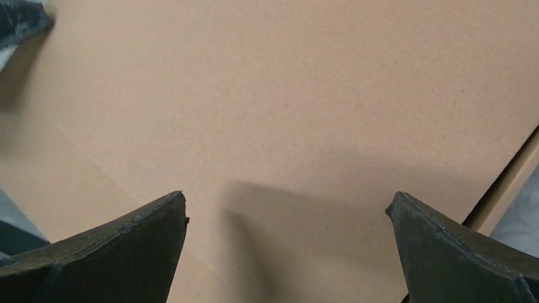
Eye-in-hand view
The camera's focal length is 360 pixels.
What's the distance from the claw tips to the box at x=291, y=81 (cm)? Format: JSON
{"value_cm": 5.6}
